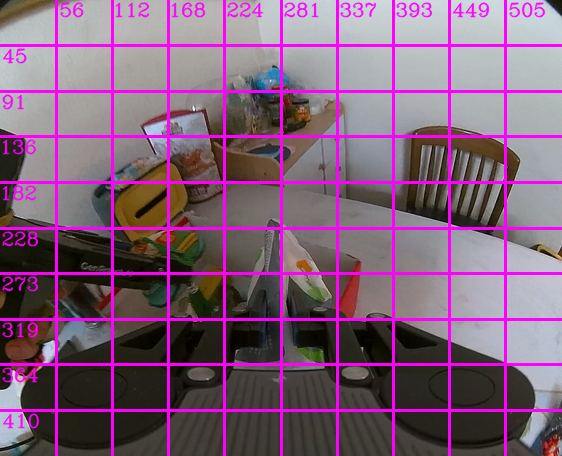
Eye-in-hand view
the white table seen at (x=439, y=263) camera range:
388mm
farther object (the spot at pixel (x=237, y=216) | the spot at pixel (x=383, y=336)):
the spot at pixel (x=237, y=216)
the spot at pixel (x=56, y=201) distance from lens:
444mm
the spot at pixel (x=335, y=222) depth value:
507mm
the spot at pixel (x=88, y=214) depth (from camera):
532mm
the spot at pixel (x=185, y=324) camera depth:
77mm
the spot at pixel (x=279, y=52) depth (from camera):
947mm
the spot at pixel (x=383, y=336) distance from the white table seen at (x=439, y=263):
400mm
